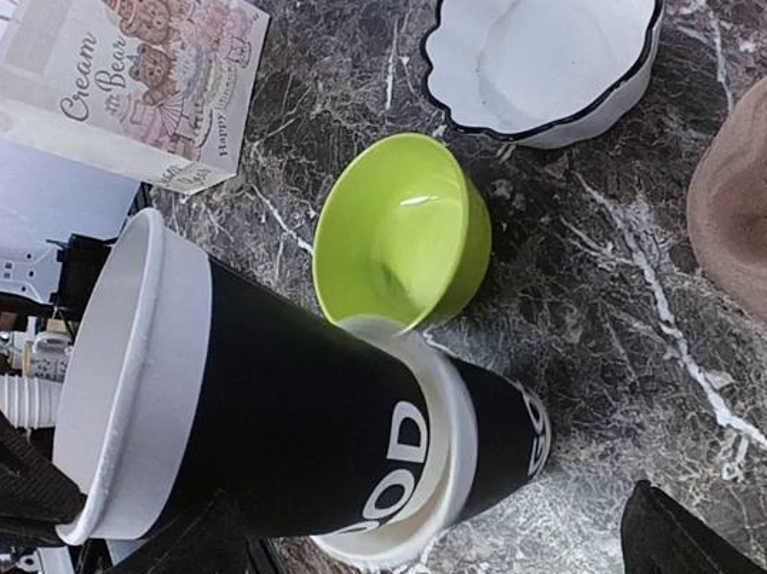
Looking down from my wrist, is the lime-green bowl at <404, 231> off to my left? yes
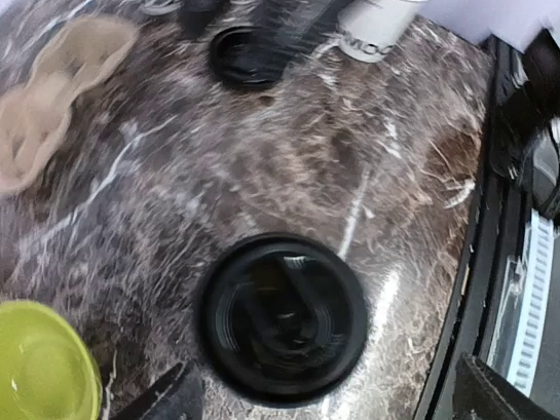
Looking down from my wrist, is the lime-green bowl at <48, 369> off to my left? yes
